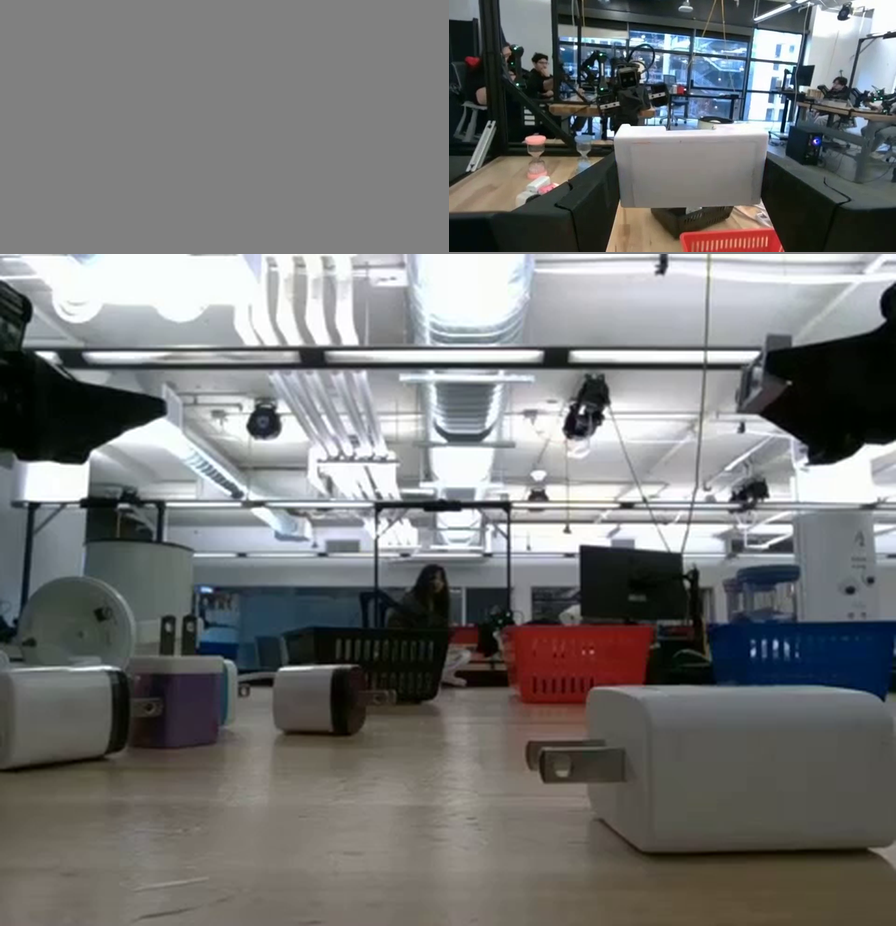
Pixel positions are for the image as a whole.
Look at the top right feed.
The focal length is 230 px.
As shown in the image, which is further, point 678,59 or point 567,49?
point 678,59

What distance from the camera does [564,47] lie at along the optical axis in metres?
3.364

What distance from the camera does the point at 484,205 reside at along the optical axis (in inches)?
17.05

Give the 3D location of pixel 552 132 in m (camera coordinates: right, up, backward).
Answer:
(-0.361, -0.024, -0.690)

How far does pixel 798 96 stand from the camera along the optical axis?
365.8cm

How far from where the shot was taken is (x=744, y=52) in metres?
4.373

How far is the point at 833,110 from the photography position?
2.954m

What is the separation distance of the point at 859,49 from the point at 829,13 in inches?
43.45

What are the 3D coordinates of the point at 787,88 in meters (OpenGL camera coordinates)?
(2.021, 0.613, -3.918)

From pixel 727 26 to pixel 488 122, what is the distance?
13.960ft

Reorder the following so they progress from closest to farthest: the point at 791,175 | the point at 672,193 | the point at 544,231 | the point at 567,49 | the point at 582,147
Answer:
1. the point at 544,231
2. the point at 791,175
3. the point at 672,193
4. the point at 582,147
5. the point at 567,49

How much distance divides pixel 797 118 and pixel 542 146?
3.882m

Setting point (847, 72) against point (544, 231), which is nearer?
point (544, 231)

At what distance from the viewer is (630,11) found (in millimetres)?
3826

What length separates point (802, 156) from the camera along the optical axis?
3.091 m

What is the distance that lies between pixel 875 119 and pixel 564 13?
4288 mm

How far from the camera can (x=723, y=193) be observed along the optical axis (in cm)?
11.3
